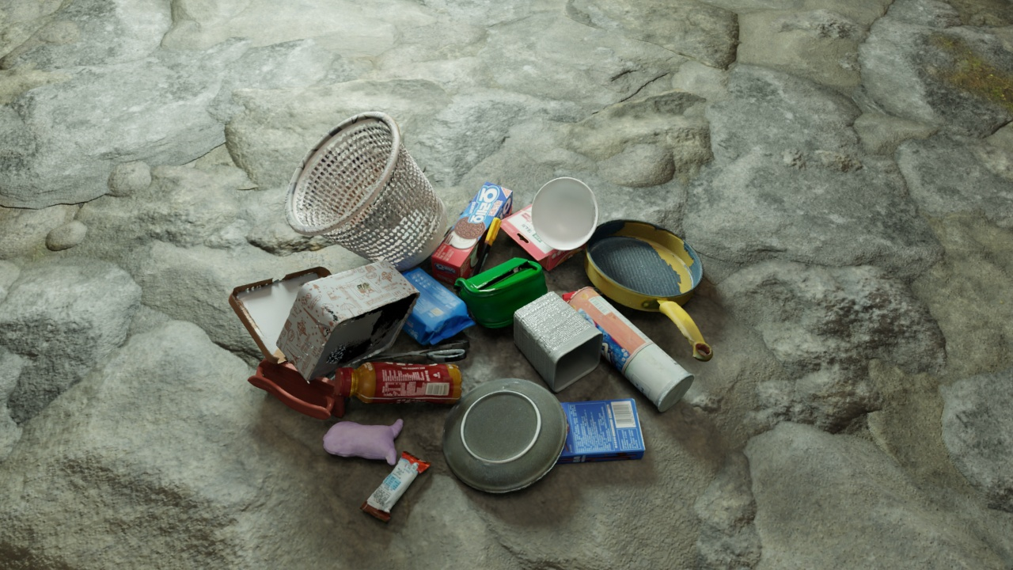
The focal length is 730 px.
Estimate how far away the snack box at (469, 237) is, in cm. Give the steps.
Edges: (505, 187), (440, 281)
Actual size ~ 19.7 cm
Size in the image = sqrt((505 - 440)**2 + (281 - 187)**2) = 114 px
Depth = focal length * actual size / size in the image = 730 * 19.7 / 114 = 126.1 cm
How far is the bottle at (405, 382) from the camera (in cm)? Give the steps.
Edges: (333, 382), (462, 383)
Actual size ~ 18.1 cm
Size in the image = sqrt((462 - 333)**2 + (383 - 382)**2) = 129 px
Depth = focal length * actual size / size in the image = 730 * 18.1 / 129 = 102.4 cm
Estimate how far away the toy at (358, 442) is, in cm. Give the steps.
Edges: (323, 438), (396, 450)
Actual size ~ 10.3 cm
Size in the image = sqrt((396 - 323)**2 + (450 - 438)**2) = 74 px
Depth = focal length * actual size / size in the image = 730 * 10.3 / 74 = 101.6 cm
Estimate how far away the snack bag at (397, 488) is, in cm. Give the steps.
Edges: (417, 457), (372, 516)
Actual size ~ 9.9 cm
Size in the image = sqrt((417 - 372)**2 + (516 - 457)**2) = 74 px
Depth = focal length * actual size / size in the image = 730 * 9.9 / 74 = 97.7 cm
